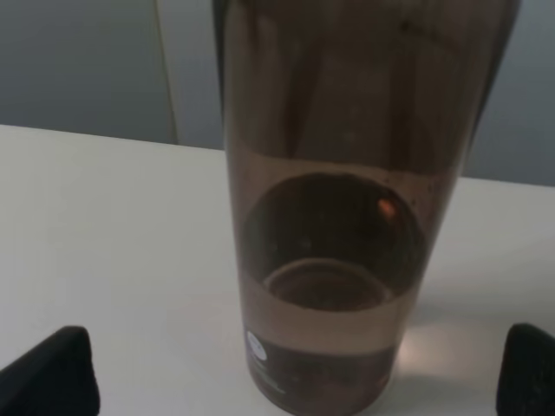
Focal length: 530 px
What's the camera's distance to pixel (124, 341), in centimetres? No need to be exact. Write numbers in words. twenty-six centimetres
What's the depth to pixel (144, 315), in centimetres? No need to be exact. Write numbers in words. twenty-seven centimetres
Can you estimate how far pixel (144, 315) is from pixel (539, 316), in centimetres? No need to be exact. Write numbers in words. twenty centimetres
